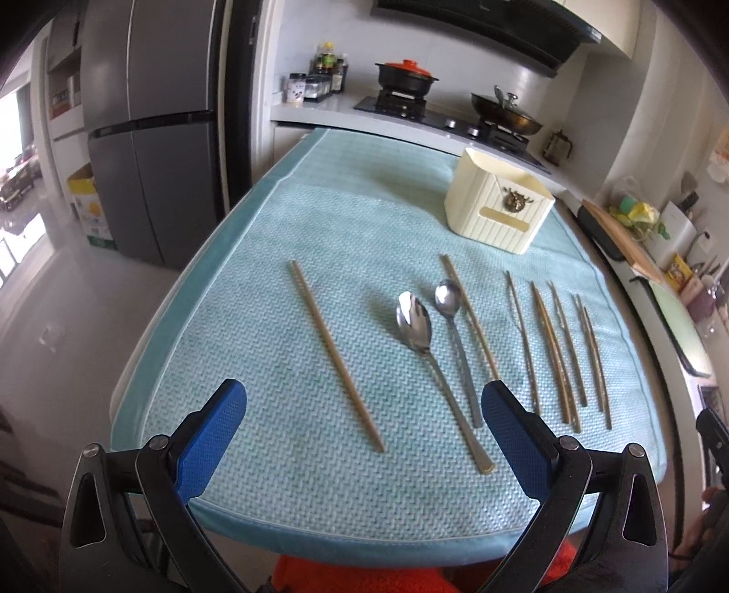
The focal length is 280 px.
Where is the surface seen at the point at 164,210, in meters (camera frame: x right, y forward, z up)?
(-0.859, 0.956, 0.398)

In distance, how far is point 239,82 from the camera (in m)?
0.584

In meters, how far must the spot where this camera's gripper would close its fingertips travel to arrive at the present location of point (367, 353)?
0.149

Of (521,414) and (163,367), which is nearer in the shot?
(521,414)

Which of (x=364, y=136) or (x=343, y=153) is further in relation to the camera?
(x=364, y=136)

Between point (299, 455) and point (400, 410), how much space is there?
0.098 metres

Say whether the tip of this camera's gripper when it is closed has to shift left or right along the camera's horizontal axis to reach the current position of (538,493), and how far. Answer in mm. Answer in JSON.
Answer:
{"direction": "right", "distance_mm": 53}

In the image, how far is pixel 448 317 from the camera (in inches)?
12.88

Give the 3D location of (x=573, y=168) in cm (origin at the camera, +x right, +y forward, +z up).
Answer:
(100.5, 94.6, 63.8)

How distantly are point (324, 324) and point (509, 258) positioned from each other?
359 mm

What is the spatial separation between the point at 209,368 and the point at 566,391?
408 mm

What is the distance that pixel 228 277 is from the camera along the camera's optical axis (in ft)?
1.017

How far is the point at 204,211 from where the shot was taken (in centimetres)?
94.9

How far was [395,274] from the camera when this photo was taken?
14.27 inches

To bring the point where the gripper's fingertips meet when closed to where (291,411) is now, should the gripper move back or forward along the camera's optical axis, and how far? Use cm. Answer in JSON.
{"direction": "forward", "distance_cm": 9.5}

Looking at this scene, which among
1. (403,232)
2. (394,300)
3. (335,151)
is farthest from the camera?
(335,151)

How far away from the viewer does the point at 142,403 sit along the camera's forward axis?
0.188 metres

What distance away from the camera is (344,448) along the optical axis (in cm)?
21.1

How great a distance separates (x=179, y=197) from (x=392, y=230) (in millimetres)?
965

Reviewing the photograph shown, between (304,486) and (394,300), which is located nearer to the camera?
(304,486)

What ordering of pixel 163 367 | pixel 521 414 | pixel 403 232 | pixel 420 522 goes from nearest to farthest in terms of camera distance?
pixel 521 414 < pixel 420 522 < pixel 163 367 < pixel 403 232

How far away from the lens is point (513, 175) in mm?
462

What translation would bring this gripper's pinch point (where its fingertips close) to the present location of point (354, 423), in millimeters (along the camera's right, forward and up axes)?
(-7, 97, -70)

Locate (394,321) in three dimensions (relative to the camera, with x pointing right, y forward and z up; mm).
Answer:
(36, 312, -21)

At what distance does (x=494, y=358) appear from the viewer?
299mm

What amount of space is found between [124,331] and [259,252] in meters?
1.186

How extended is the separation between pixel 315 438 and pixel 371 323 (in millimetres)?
138
